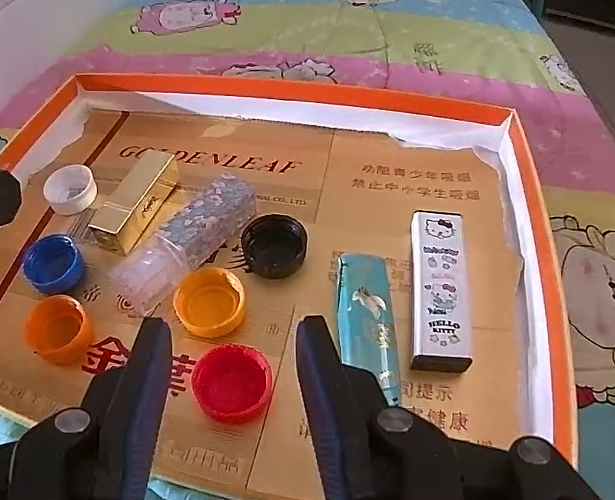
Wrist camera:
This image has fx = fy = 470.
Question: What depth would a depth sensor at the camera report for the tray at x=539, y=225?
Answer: About 20.8 centimetres.

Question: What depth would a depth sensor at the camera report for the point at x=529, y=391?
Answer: About 18.1 centimetres.

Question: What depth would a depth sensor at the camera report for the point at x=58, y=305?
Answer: About 19.4 centimetres.

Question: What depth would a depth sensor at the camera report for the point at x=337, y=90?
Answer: About 27.5 centimetres.

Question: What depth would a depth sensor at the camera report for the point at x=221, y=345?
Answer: About 18.2 centimetres.

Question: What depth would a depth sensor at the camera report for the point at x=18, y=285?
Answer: About 21.1 centimetres.

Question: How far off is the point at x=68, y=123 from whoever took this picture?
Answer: About 29.1 centimetres.

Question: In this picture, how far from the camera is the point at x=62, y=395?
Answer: About 17.5 centimetres.

